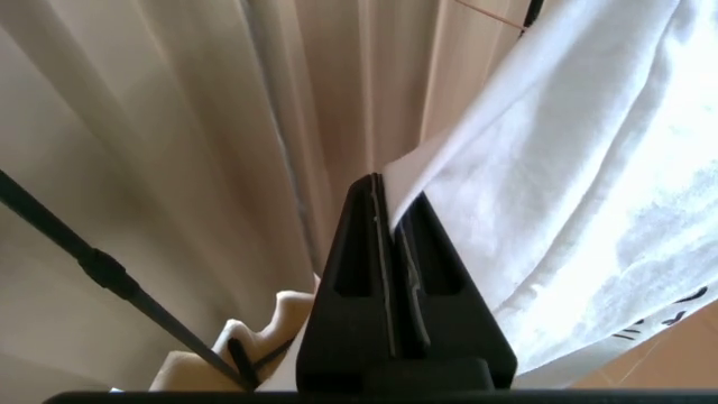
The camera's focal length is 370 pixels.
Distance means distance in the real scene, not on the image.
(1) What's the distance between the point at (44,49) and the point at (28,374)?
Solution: about 76.1 centimeters
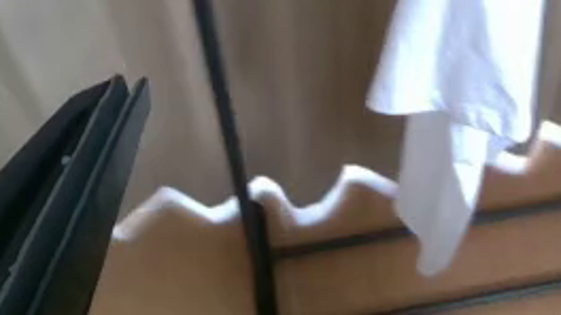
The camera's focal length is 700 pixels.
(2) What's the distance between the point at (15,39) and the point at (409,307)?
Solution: about 78.8 centimeters
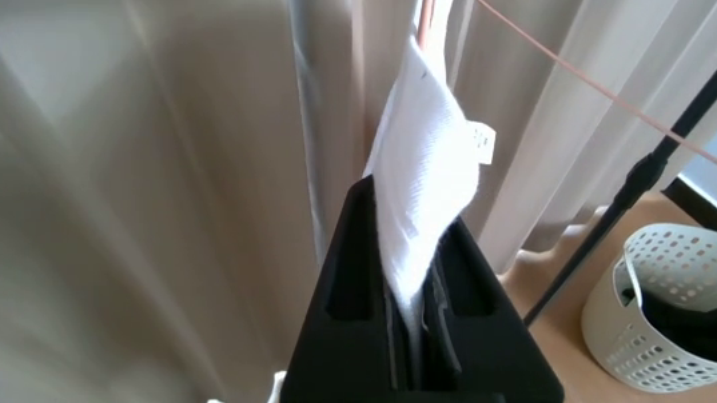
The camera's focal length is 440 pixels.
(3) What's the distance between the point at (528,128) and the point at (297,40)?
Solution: about 49.2 centimeters
